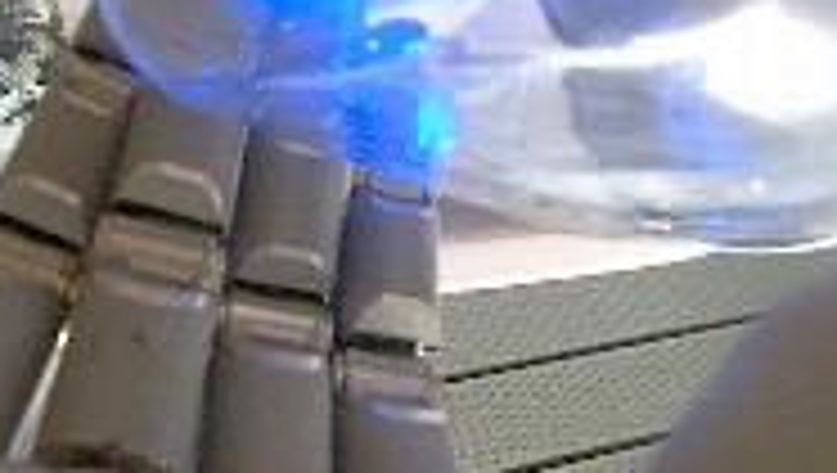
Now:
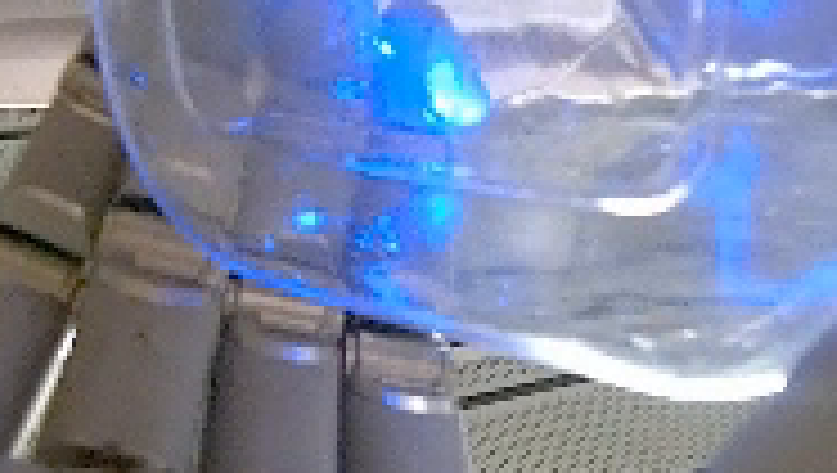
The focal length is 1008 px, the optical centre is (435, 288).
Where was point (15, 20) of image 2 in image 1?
hidden
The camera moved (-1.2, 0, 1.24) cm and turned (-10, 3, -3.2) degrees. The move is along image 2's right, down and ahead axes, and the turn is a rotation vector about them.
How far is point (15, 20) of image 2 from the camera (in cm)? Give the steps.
In image 1: hidden, so can't triangulate
Estimated depth ≈ 79.6 cm
